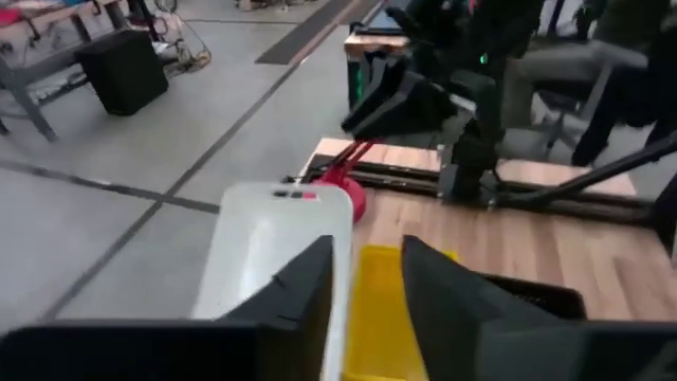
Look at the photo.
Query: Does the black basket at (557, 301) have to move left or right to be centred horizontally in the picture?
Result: Left
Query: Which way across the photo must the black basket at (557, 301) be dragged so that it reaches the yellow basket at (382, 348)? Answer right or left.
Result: Left
